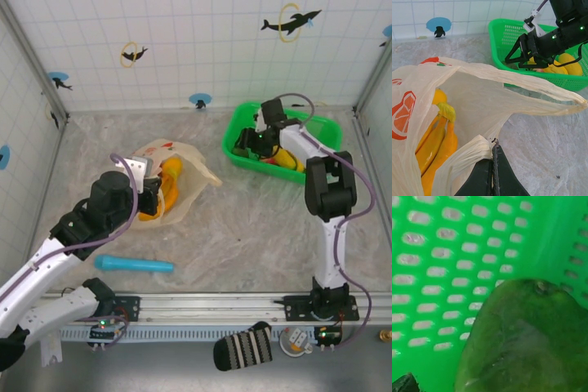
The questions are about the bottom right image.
What is the distance between the camera and pixel (513, 234)? Spell it out.
thirteen centimetres

Depth of pixel (535, 252) from the viewer? Spell it out.
fourteen centimetres

Depth reading at pixel (468, 366)? Spell it out.
twelve centimetres

Between pixel (421, 242) and pixel (504, 238), how much farther out is the latter? Spell it out.
two centimetres

Is it the case that pixel (439, 372) lies farther from the camera than the green fruit at (535, 372)? Reply YES or NO.
YES

Tell me if pixel (414, 257) is nearer to the camera than 7 centimetres. Reply YES or NO.
NO

